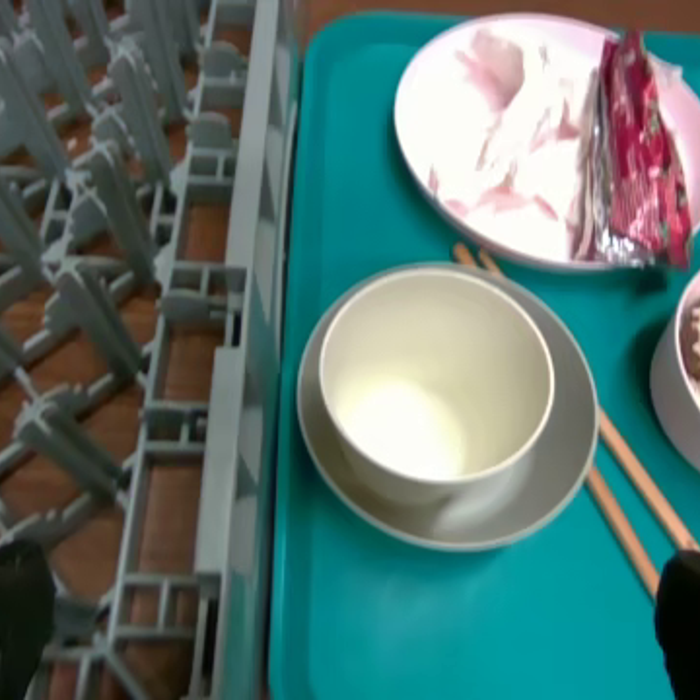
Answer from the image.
* **gripper opening for the small white cup (inches):** 3.0
